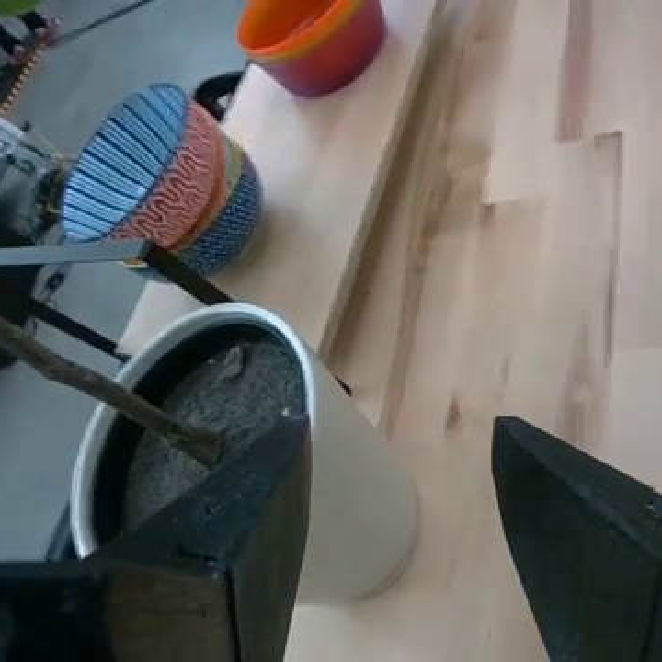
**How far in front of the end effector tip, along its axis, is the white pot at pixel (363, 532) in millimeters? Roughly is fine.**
133 millimeters

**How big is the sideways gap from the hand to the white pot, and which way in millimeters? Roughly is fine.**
Left by 4 millimeters

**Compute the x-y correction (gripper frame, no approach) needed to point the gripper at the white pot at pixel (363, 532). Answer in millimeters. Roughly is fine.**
Left by 4 millimeters and down by 124 millimeters

